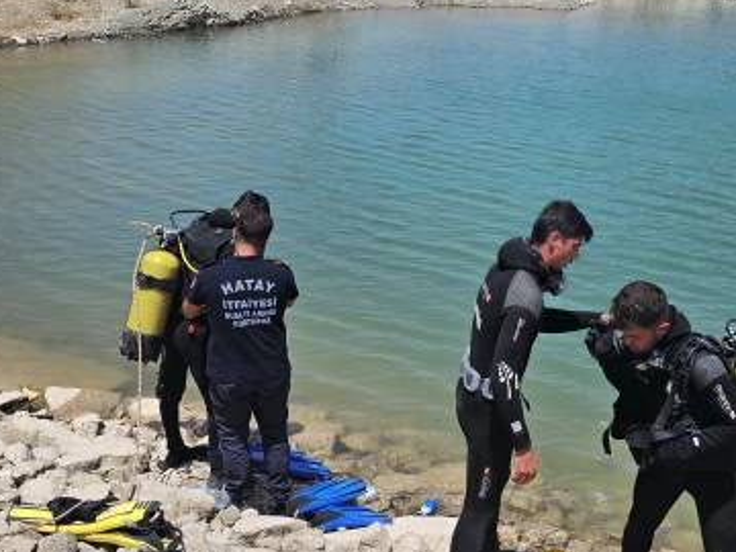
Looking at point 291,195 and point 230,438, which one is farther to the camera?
point 291,195

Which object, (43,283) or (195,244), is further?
(43,283)

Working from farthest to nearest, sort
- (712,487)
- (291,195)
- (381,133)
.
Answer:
(381,133)
(291,195)
(712,487)

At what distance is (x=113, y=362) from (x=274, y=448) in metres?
4.75

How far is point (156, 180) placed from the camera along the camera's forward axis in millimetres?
20578

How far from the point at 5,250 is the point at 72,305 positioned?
2.72 meters

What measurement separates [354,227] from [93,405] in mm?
7509

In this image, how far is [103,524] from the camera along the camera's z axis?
7321mm

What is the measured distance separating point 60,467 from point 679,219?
12.8 m

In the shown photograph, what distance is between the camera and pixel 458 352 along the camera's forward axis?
1302cm

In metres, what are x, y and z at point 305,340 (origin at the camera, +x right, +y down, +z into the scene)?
(-0.80, 0.83, 13.45)

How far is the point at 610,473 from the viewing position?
10.3 meters

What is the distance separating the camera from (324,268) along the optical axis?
16.1m

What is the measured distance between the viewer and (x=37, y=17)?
37.2 metres

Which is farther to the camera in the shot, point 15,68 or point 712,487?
point 15,68

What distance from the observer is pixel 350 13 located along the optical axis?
49835mm

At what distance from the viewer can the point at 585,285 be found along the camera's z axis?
50.0 ft

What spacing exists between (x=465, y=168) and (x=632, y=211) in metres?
4.29

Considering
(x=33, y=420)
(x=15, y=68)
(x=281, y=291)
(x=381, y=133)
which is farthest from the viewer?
(x=15, y=68)

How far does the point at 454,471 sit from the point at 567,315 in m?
4.09

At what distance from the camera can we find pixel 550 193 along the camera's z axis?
65.9 ft

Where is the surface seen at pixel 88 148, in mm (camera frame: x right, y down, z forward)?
(-5958, -2738, 22722)

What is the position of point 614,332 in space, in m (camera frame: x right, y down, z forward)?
(1.55, 0.35, 6.42)
